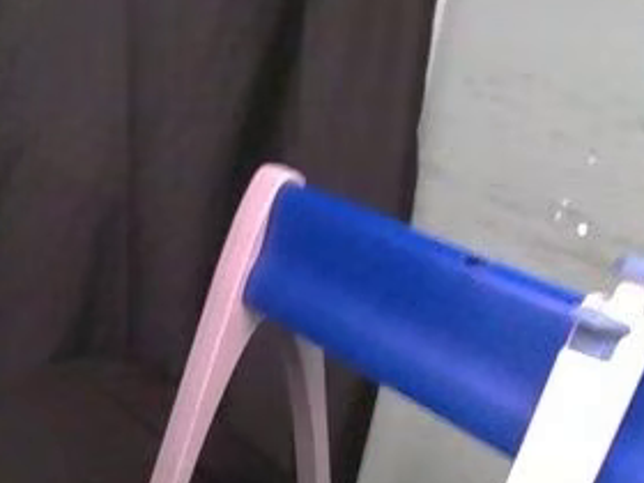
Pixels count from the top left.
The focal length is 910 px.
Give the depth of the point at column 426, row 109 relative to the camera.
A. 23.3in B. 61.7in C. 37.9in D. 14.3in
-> C
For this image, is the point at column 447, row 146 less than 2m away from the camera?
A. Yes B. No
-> A
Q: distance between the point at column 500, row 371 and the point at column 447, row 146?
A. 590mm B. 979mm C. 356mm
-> A
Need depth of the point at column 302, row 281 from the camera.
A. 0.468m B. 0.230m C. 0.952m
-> A
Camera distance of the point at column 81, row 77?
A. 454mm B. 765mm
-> B
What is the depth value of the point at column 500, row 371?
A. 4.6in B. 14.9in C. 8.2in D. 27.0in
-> B
